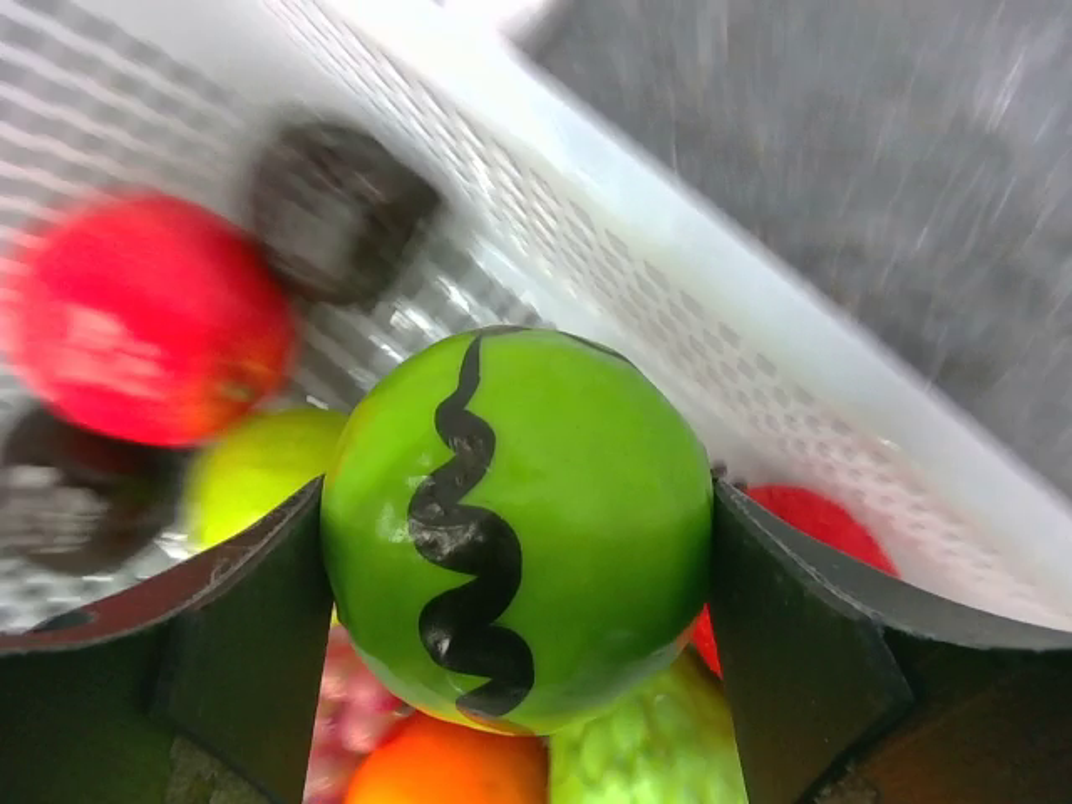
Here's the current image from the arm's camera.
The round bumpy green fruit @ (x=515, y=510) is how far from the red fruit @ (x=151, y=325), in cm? about 13.1 cm
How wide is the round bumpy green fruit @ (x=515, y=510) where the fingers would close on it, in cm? about 7.1 cm
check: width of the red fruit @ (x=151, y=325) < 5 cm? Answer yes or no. no
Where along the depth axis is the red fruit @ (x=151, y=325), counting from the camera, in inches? about 7.0 in
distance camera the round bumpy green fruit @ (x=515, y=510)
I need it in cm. about 10.5 cm
